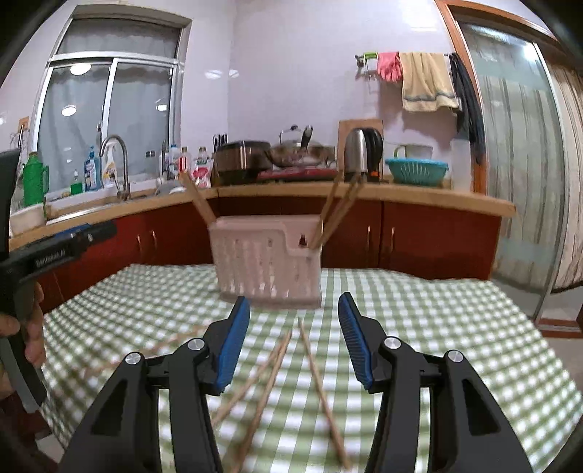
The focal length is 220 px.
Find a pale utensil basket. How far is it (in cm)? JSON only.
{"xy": [267, 269], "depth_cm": 34.5}
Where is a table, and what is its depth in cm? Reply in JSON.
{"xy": [455, 327], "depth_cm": 26.7}
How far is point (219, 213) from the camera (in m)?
0.997
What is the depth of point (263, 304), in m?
0.367
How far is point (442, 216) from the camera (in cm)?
50.7
